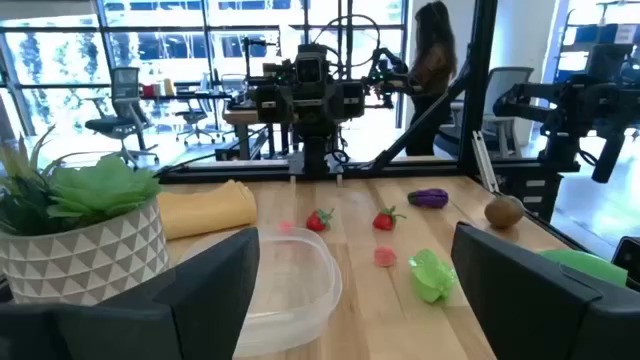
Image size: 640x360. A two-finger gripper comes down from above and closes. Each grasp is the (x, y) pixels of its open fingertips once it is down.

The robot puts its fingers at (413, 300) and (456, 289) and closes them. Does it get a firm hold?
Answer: Yes

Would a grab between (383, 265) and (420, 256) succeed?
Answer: No

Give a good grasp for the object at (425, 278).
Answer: [[397, 280], [458, 286]]

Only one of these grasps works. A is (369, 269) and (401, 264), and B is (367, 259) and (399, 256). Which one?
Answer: B

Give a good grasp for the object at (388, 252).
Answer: [[360, 259], [408, 257]]

